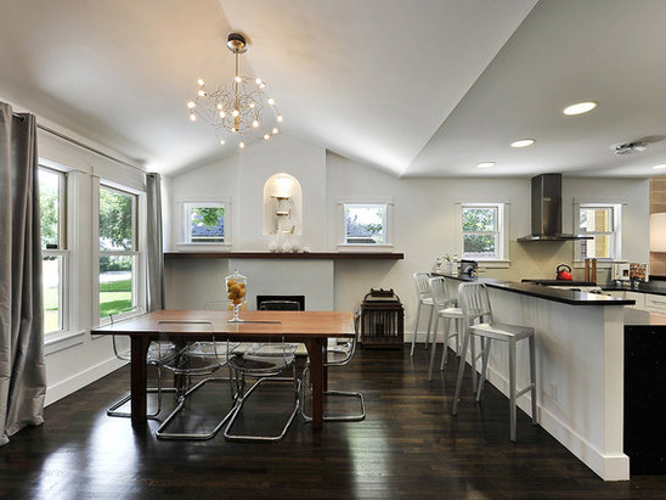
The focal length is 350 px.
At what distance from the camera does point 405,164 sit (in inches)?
169

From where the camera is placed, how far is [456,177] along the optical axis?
497 centimetres

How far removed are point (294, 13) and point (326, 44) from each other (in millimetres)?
278

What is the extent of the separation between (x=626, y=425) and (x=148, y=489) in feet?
8.77

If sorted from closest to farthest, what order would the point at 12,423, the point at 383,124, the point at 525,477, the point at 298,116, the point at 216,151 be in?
the point at 525,477 < the point at 12,423 < the point at 383,124 < the point at 298,116 < the point at 216,151

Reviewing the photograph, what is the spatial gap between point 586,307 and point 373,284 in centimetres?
310

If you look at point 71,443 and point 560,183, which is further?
point 560,183

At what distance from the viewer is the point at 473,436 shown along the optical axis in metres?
2.44

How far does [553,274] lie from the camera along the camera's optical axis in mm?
4991

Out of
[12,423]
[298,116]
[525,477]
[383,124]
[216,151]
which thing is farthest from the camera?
[216,151]

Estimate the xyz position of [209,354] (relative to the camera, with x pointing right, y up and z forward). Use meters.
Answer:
(-0.94, -0.79, 2.65)

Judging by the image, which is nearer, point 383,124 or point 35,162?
point 35,162

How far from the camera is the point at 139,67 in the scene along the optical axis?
2746 mm

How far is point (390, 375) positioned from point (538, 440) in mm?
1491

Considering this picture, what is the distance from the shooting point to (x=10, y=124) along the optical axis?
236 centimetres

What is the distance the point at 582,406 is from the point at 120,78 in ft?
13.2

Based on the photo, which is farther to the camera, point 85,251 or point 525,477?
point 85,251

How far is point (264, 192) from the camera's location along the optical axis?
4.91m

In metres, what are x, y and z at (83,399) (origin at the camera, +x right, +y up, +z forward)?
(-2.18, -1.30, 3.02)

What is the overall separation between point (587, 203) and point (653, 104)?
9.51 feet

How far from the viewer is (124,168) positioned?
4.00 m

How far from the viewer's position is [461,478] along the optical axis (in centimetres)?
199

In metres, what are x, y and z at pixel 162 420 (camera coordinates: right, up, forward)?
(-1.31, -1.31, 2.67)
